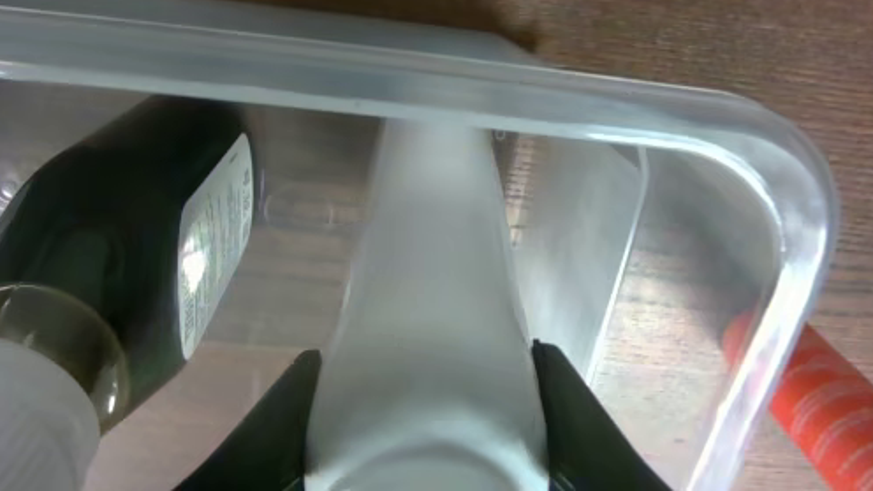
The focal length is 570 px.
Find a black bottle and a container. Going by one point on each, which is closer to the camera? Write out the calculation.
Black bottle: at (99, 277), depth ≈ 9.5 cm
Container: at (51, 44), depth ≈ 7.2 cm
Comparison: 7.2 < 9.5
Answer: container
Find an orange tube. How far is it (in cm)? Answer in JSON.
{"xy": [870, 449], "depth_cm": 14.4}
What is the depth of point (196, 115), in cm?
14.3
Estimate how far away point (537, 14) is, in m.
0.156
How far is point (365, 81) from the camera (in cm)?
7.7
